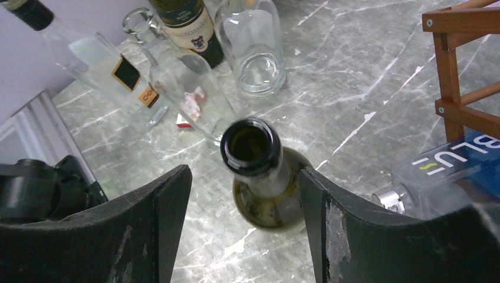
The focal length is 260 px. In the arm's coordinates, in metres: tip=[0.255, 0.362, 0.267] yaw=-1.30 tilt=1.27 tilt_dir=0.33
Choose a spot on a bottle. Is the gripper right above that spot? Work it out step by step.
Bottle: pixel (266, 164)
Where the gripper would land: (244, 172)
Gap right in the image ≈ 0.017 m
Gap up in the image ≈ -0.006 m (measured in the arm's xy plane; from this camera angle, the point appears above the landing spot)
Image right, in the arm's axes = (cos(yaw), sin(yaw)) = (cos(-1.30), sin(-1.30)) = (0.267, -0.964)
Image up, in the arm's axes = (-sin(yaw), cos(yaw)) = (0.964, 0.267)
Move = gap right · image right + gap up · image up = 0.017 · (0.267, -0.964) + (-0.006) · (0.964, 0.267) = (-0.001, -0.018) m
Target = tip + move = (0.255, 0.362) + (-0.001, -0.018) = (0.254, 0.344) m
Length of the move = √((-0.001)² + (-0.018)²) = 0.018 m
Lined up (within 0.02 m)? 0.018 < 0.02, so yes
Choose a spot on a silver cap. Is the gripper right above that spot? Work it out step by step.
Silver cap: pixel (388, 200)
Where the gripper would land: (244, 172)
Gap right in the image ≈ 0.128 m
Gap up in the image ≈ 0.009 m (measured in the arm's xy plane; from this camera angle, the point appears below the landing spot)
Image right, in the arm's axes = (cos(yaw), sin(yaw)) = (cos(-1.30), sin(-1.30)) = (0.267, -0.964)
Image up, in the arm's axes = (-sin(yaw), cos(yaw)) = (0.964, 0.267)
Move = gap right · image right + gap up · image up = 0.128 · (0.267, -0.964) + 0.009 · (0.964, 0.267) = (0.043, -0.121) m
Target = tip + move = (0.255, 0.362) + (0.043, -0.121) = (0.298, 0.241) m
Length of the move = √(0.043² + (-0.121)²) = 0.128 m
Lined up (within 0.02 m)? 0.128 ≥ 0.02, so no
